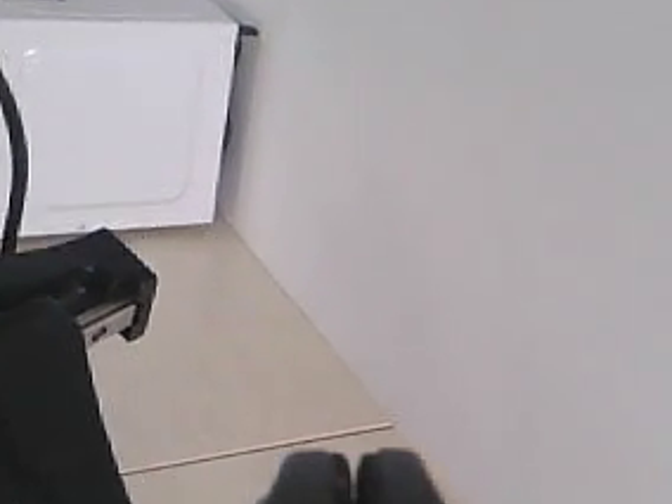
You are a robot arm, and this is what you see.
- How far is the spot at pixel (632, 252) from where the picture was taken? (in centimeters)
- 77.3 cm
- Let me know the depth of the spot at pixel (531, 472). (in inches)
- 35.4 in
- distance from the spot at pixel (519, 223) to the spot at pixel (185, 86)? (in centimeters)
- 50.6 cm
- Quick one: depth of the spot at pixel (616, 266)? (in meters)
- 0.788 m
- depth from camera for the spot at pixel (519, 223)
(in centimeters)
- 88.0 cm
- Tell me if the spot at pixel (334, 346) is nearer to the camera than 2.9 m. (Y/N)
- Y
